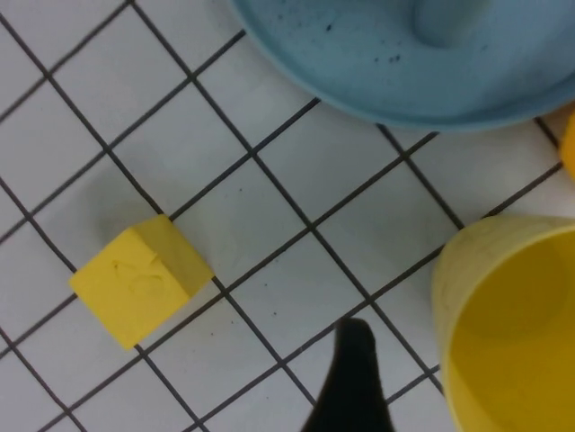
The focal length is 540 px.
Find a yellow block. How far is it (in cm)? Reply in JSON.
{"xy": [148, 272], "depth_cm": 20.4}
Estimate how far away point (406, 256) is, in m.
0.23
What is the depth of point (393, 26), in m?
0.21
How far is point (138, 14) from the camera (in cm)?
23.1
